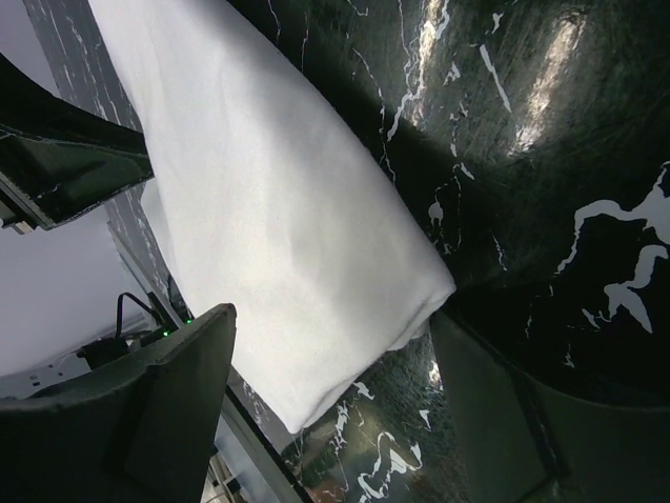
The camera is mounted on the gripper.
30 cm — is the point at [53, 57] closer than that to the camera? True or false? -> false
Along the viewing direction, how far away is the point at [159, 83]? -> 21.0 cm
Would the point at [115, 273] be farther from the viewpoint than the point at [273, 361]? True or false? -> true
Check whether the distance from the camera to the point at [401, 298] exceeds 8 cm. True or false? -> true
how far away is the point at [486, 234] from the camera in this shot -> 12.0 cm
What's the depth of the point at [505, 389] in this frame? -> 8.5 cm
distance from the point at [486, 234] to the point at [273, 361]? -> 14.1 cm
